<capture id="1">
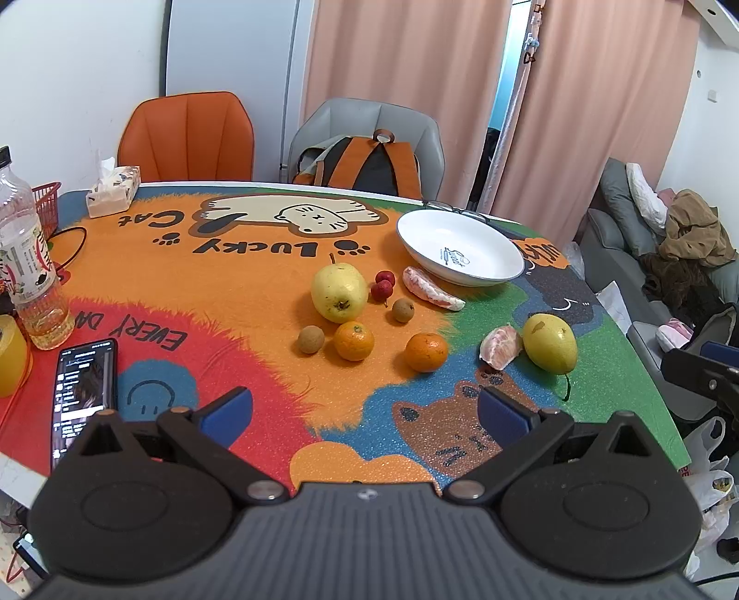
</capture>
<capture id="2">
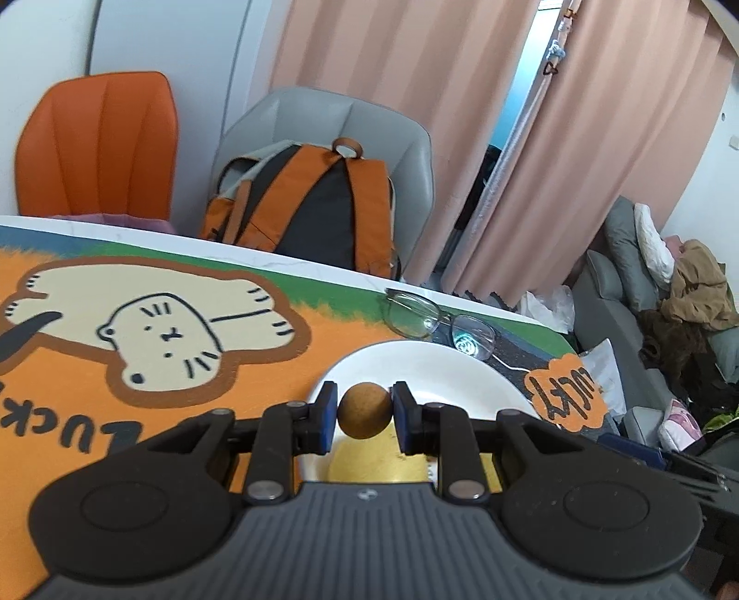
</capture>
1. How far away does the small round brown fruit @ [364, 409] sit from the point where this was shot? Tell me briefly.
Approximately 131 millimeters.
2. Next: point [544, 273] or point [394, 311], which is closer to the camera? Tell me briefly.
Should be point [394, 311].
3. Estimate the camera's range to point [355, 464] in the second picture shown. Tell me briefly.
Depth: 173 millimeters.
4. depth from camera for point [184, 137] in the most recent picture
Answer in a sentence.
The camera is 771 millimeters from point [184, 137] in the most recent picture.
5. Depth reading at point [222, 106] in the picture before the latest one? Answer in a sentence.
It's about 960 millimeters away.
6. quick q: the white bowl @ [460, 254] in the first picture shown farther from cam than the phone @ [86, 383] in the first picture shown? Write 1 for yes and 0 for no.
1
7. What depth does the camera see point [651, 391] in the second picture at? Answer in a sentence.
I'd say 1100 millimeters.
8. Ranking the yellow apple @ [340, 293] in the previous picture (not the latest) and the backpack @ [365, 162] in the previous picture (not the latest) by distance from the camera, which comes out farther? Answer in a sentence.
The backpack, it's more distant.
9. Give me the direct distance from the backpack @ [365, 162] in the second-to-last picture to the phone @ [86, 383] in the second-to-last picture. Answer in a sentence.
That's roughly 861 millimeters.
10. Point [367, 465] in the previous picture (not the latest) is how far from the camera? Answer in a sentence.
The depth is 258 millimeters.
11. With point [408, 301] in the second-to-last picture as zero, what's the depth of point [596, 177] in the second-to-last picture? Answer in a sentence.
I'd say 1349 millimeters.
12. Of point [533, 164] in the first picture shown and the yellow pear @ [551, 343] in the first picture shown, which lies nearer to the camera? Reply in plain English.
Looks like the yellow pear @ [551, 343] in the first picture shown.
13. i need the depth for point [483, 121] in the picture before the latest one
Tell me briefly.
Depth: 1538 millimeters.
